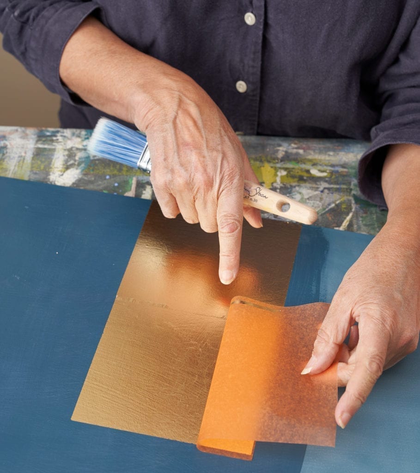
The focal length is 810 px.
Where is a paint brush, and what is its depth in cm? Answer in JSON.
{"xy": [140, 159], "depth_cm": 66.5}
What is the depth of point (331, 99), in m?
0.717
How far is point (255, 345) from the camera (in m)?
0.592
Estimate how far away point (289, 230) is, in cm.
67.9
